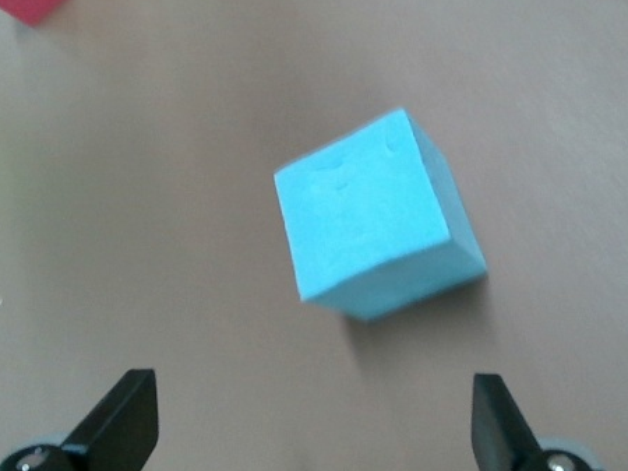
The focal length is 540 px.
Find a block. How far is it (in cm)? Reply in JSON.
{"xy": [381, 238], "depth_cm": 19.6}
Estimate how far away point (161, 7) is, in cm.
40.3
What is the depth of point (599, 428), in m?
0.197
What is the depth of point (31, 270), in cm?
36.7
